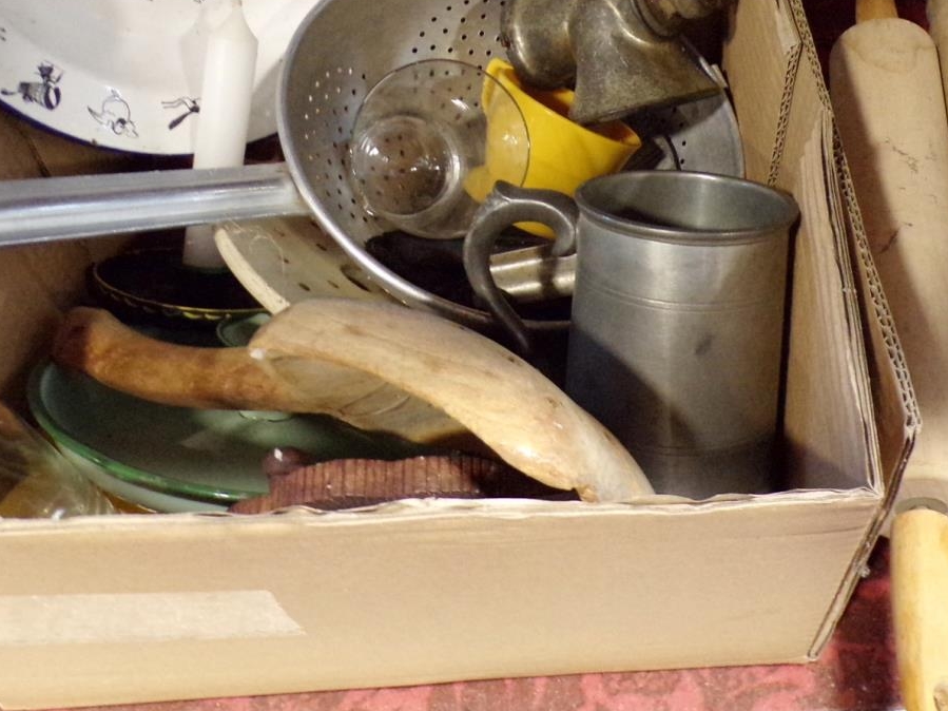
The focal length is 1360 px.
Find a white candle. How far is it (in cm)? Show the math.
Location: (221, 115)
Edges: (199, 267), (237, 1)
Apparent size = sqrt((237 - 199)^2 + (267 - 1)^2) = 269 px
Real size: about 12.6 cm
Depth = focal length * real size / apparent size = 1360 * 12.6 / 269 = 63.7 cm
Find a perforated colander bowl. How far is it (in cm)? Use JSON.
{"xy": [380, 46], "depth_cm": 67.7}
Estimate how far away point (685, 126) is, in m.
0.695
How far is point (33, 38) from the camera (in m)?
0.628
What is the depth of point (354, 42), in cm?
66.5
